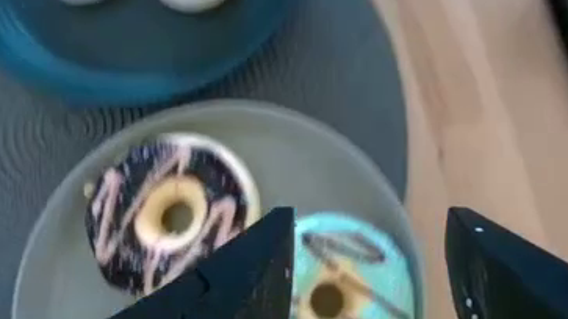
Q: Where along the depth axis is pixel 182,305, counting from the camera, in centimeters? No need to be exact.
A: It's roughly 7 centimeters from the lens.
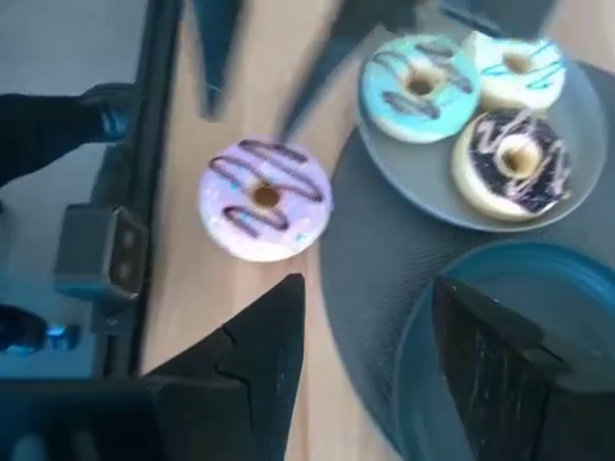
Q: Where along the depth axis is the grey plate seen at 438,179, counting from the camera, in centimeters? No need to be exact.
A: It's roughly 29 centimeters from the lens.
